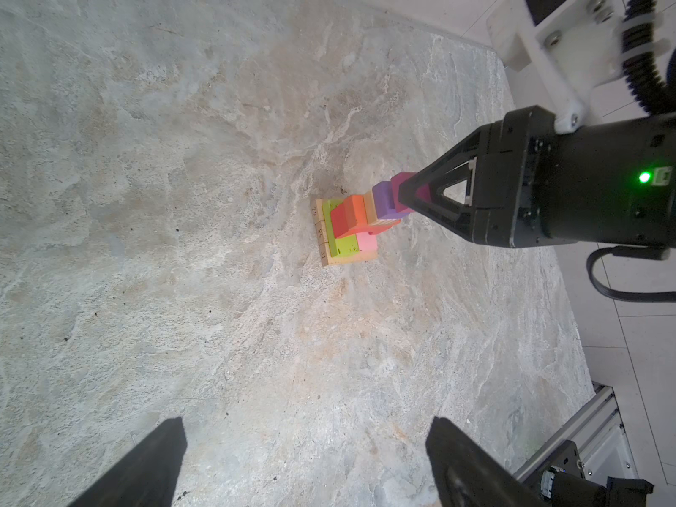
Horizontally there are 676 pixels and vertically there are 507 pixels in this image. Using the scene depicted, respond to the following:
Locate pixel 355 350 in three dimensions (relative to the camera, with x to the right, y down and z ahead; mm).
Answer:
(19, 110, 338)

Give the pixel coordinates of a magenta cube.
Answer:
(399, 179)

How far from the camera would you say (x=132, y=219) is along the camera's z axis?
0.786ft

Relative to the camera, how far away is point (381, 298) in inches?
14.76

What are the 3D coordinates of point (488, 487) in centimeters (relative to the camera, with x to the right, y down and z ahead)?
(3.5, 5.1, 6.7)

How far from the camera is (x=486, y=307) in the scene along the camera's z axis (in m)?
0.49

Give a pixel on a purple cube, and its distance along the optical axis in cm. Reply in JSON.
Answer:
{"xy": [385, 203], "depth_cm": 27.8}

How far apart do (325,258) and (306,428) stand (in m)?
0.17

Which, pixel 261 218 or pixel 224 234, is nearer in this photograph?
pixel 224 234

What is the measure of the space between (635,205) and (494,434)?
1.330ft

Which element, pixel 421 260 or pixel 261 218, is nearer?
pixel 261 218

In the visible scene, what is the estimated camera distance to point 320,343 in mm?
315

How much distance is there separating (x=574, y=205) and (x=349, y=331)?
0.761 ft

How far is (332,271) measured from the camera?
344 millimetres

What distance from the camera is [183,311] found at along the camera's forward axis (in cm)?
24.7

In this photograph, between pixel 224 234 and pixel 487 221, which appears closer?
pixel 487 221

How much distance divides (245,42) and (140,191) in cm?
22.0

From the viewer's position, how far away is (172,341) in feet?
0.78

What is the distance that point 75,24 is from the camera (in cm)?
24.9
